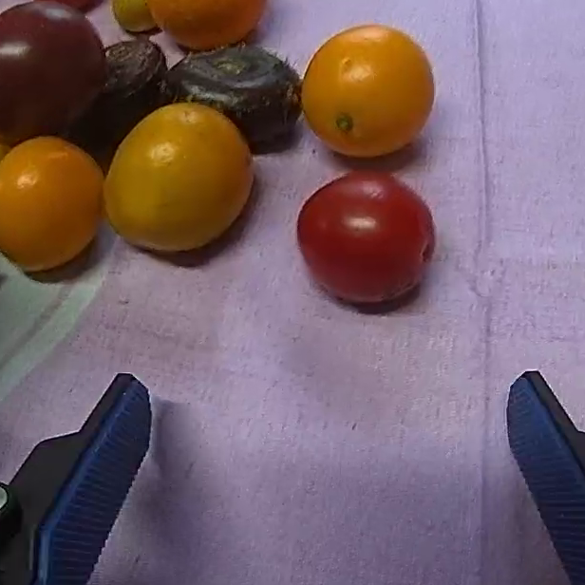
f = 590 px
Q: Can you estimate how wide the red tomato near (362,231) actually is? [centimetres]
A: 3.1 cm, roughly.
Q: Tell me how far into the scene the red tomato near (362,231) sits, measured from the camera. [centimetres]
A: I'd say 12.8 cm.
